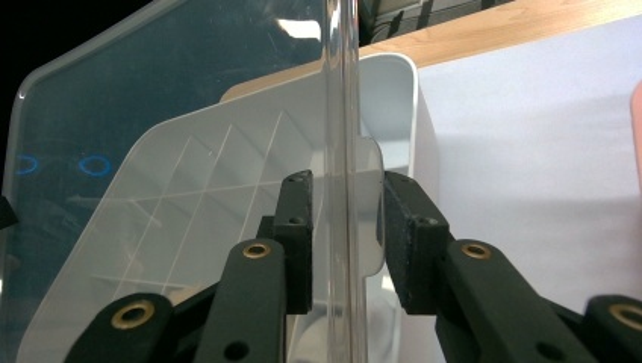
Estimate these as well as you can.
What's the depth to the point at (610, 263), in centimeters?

16.3 centimeters

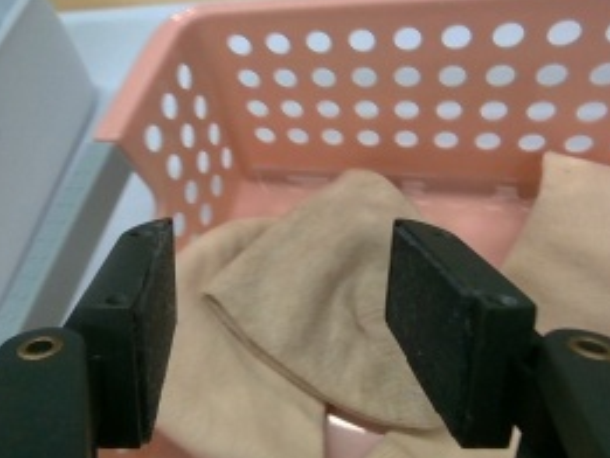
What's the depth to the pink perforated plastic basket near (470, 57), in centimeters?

17.6 centimeters

